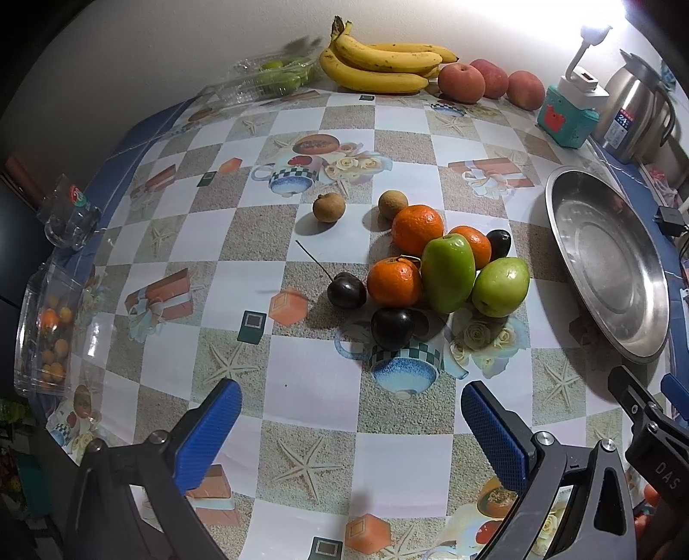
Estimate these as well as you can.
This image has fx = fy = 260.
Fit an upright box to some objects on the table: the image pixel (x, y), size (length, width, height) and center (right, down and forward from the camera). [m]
- green jujube fruit: [448, 269], [0.039, 0.035, 0.047], [0.067, 0.000, 0.168] m
- dark cherry: [391, 328], [0.026, 0.026, 0.022], [0.031, 0.034, 0.170] m
- dark cherry: [346, 290], [0.025, 0.023, 0.020], [0.003, 0.011, 0.184] m

